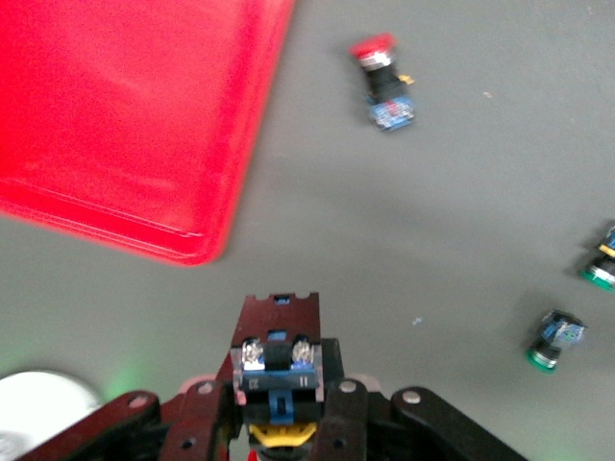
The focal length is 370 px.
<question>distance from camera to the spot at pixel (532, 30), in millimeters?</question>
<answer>Maybe 334 millimeters.</answer>
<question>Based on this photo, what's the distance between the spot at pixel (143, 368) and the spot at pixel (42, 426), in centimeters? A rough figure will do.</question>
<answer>14 centimeters</answer>
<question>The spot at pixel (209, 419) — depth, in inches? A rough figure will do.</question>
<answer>Estimated at 4 inches.</answer>
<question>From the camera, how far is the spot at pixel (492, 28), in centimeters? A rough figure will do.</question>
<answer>It's 33 centimeters away.</answer>
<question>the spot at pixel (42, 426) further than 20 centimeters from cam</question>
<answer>yes</answer>
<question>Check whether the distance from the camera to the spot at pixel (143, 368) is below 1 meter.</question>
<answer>yes</answer>
